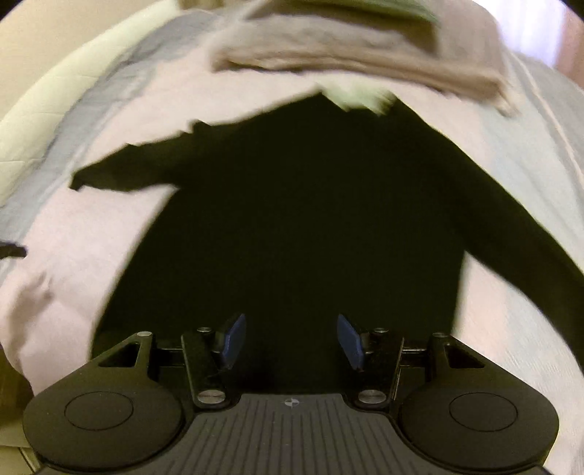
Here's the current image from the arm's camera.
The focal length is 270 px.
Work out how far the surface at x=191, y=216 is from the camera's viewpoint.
About 0.368 metres.
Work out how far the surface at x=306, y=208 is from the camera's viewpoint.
About 0.342 metres.
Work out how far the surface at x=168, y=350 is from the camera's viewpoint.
About 0.082 metres.
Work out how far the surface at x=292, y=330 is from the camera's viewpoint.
About 0.280 metres.
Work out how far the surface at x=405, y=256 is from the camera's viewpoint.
About 0.296 metres.
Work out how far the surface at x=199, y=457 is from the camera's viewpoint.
About 0.039 metres.
